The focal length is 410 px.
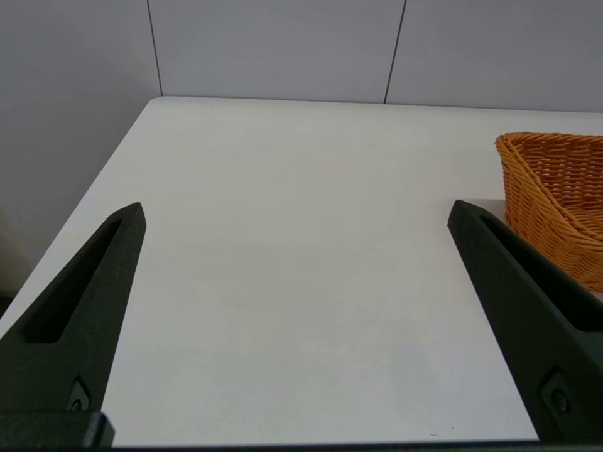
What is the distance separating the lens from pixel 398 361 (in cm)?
33.1

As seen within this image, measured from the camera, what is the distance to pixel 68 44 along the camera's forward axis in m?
0.63

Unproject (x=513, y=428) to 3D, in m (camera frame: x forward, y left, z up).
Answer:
(0.298, -0.152, -0.146)

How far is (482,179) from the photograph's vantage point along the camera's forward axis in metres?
0.56

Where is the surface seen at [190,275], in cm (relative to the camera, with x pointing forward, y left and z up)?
(37.7, 10.6, -4.7)

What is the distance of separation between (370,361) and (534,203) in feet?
0.69

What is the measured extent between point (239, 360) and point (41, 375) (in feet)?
0.87

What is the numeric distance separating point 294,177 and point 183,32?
0.32 meters

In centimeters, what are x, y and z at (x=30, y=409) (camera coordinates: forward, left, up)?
(5.9, 4.2, -2.8)

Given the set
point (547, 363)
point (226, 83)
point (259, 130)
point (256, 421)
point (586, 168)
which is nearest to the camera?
point (547, 363)

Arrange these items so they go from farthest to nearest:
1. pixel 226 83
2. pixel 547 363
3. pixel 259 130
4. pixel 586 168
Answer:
pixel 226 83, pixel 259 130, pixel 586 168, pixel 547 363

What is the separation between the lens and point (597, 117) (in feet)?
2.46

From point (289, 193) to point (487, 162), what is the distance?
302 millimetres

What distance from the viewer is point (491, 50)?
67.0cm

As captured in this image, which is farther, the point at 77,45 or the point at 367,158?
the point at 77,45

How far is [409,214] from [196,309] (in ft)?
0.89

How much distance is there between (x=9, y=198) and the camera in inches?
33.03

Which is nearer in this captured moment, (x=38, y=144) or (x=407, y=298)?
(x=407, y=298)

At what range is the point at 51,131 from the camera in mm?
733

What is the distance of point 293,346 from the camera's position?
331mm

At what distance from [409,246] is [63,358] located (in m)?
0.40

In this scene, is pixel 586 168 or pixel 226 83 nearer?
pixel 586 168

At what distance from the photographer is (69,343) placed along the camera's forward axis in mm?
70
